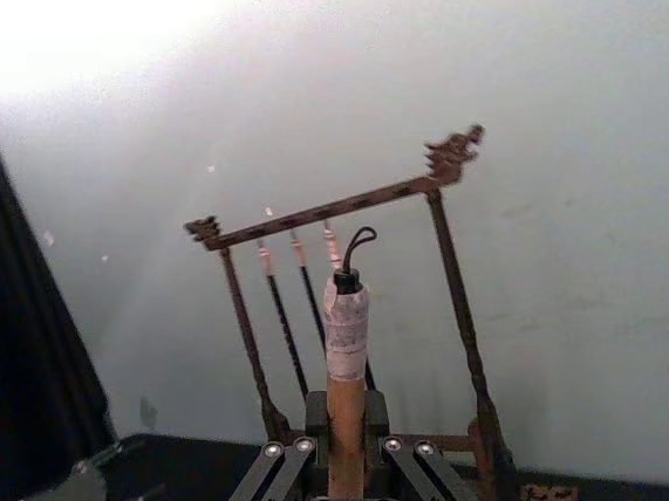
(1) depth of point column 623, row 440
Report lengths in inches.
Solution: It's roughly 17.9in from the lens.
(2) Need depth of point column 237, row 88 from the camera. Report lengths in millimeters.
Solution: Point column 237, row 88 sits about 602mm away.
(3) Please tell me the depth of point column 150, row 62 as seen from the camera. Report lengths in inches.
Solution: Looks like 26.6in.
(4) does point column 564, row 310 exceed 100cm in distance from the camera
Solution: no
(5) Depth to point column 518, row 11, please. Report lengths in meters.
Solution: Its depth is about 0.414m.
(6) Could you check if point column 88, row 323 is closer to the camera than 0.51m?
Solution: no
